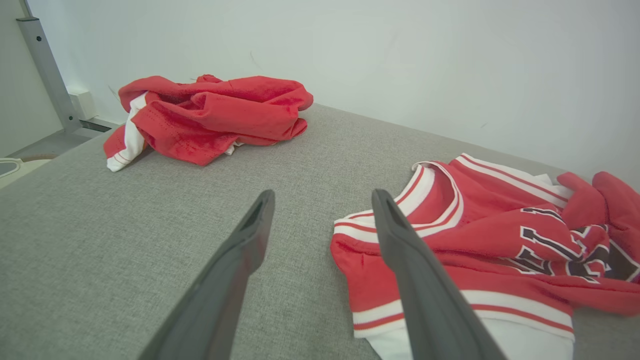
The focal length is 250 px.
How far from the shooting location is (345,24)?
0.521 m

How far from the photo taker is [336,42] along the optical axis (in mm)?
542

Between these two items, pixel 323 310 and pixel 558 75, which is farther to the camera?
pixel 558 75

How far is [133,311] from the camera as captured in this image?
0.490ft

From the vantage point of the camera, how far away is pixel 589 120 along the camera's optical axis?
1.716 ft

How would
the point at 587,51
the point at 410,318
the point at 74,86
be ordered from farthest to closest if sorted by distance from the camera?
the point at 74,86
the point at 587,51
the point at 410,318

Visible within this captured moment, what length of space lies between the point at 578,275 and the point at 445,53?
489mm

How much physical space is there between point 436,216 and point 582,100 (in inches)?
23.04

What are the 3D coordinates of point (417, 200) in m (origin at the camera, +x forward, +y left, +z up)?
(0.249, -0.099, -0.010)

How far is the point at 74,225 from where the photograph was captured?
186 millimetres

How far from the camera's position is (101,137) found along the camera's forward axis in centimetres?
28.9

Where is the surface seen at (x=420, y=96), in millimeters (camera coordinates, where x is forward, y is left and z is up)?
(569, -235, 222)

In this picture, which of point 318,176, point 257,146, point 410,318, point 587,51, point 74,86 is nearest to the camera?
point 410,318

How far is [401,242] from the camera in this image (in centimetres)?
8.1

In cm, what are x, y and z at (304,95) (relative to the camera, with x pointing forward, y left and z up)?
(28.6, 1.9, 11.2)

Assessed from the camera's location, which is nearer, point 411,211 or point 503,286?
point 503,286

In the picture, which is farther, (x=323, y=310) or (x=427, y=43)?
(x=427, y=43)

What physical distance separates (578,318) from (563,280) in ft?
0.157

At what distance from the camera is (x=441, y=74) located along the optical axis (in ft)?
1.760

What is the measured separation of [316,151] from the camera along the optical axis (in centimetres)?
30.1

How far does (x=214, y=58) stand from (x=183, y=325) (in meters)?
0.708

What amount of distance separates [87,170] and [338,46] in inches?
20.29

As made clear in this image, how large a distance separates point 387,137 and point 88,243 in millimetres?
362
